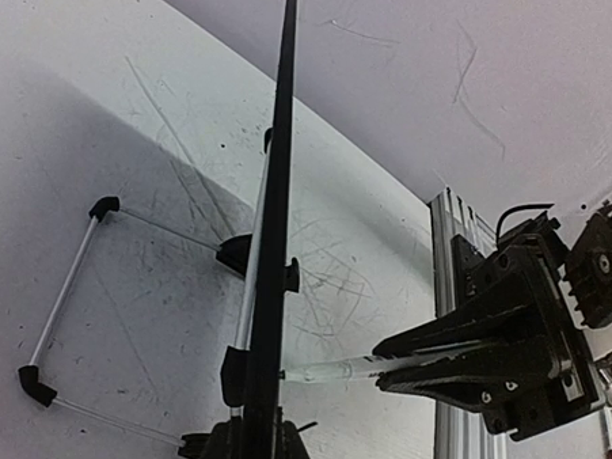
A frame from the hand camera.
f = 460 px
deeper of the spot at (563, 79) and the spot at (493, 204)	The spot at (493, 204).
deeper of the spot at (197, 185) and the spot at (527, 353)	The spot at (197, 185).
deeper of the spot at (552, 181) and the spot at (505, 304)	The spot at (552, 181).
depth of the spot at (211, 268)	0.354 m.
